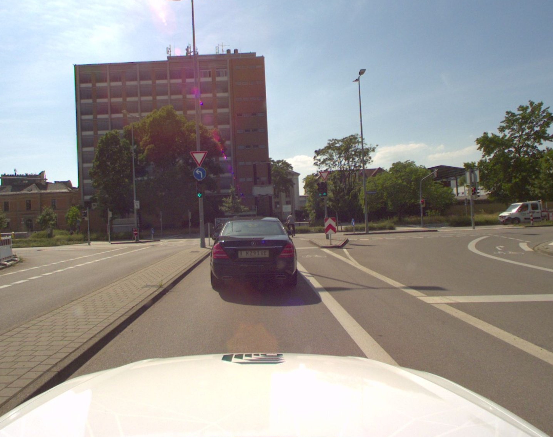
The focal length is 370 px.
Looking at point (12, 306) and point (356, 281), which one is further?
point (356, 281)

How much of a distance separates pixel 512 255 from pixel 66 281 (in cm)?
1389

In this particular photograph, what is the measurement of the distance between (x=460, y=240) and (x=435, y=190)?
34659 millimetres

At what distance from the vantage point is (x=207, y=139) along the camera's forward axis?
59371 millimetres

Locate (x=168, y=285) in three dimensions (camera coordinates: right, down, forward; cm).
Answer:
(-233, 140, 781)

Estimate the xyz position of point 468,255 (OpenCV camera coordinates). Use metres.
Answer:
(6.53, 1.23, 13.47)

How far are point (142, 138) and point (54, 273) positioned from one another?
5259 centimetres

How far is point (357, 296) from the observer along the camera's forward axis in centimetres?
716

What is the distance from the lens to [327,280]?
882 centimetres

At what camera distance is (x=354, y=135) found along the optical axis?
242 feet

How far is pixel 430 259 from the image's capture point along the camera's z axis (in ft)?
41.2

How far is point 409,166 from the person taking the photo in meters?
49.5

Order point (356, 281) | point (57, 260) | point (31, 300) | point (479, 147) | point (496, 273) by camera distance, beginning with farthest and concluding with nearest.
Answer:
point (479, 147)
point (57, 260)
point (496, 273)
point (356, 281)
point (31, 300)

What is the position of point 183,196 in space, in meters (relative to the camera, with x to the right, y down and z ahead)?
(-14.15, -3.29, 54.78)

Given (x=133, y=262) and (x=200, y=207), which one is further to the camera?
(x=200, y=207)

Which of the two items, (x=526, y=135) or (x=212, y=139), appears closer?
(x=526, y=135)

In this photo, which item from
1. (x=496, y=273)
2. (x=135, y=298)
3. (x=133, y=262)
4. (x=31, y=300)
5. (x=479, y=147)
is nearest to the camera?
(x=135, y=298)

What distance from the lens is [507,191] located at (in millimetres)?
49339

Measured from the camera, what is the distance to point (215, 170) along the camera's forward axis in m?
62.7

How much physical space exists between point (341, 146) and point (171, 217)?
37.2 metres

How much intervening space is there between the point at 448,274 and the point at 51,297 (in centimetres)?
906

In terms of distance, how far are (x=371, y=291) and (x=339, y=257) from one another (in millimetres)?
5853

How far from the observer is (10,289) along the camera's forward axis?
337 inches
